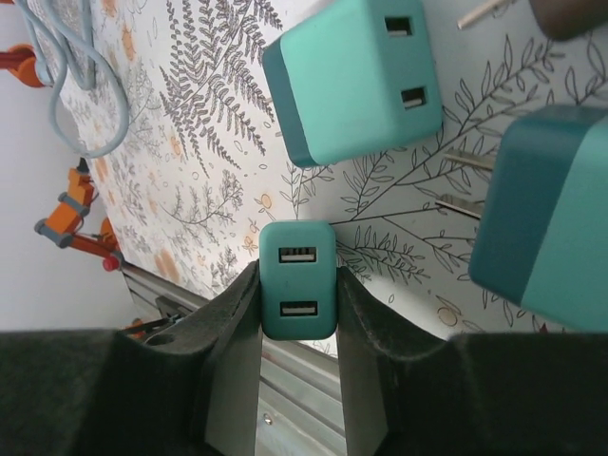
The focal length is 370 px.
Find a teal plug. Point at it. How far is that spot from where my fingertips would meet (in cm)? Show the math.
Where the fingertips would meet: at (301, 274), depth ≈ 14.9 cm
Teal plug: at (298, 263), depth ≈ 12.3 cm
Forward = object depth − fingertip depth = 12.3 − 14.9 = -2.6 cm
Right of the fingertips ≈ -0.1 cm
Down from the fingertips ≈ -0.7 cm
Straight-line distance = √(forward² + right² + down²) = √((-2.6)² + (-0.1)² + (-0.7)²) = 2.7 cm
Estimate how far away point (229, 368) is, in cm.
7.8
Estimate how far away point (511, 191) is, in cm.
7.5
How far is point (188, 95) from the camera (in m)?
0.223
